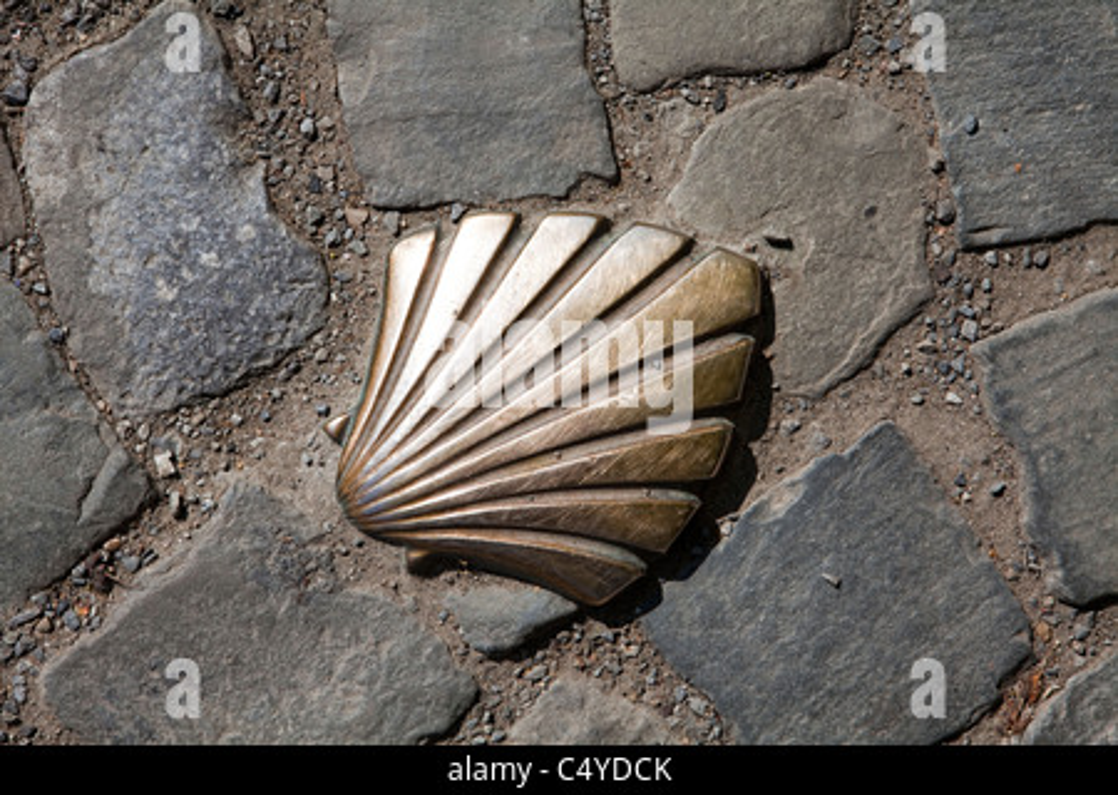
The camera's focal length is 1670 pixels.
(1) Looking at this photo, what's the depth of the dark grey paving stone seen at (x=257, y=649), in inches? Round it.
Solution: Around 17 inches
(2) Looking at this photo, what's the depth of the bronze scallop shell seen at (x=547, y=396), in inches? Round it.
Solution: Around 16 inches
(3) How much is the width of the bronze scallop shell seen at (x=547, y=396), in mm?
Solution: Around 118 millimeters
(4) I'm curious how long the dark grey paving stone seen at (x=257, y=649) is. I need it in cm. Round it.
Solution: Around 11 centimeters
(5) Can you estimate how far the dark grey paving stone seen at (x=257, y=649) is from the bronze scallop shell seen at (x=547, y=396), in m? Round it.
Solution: Around 0.10 meters
